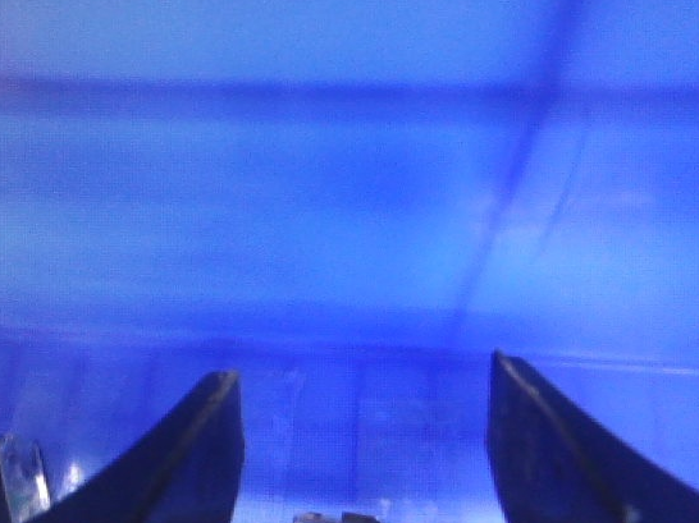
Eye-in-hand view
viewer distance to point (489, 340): 0.185 m.
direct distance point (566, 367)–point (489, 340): 0.029 m.
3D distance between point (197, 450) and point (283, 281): 0.066 m.
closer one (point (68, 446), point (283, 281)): Point (283, 281).
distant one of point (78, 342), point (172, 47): Point (78, 342).
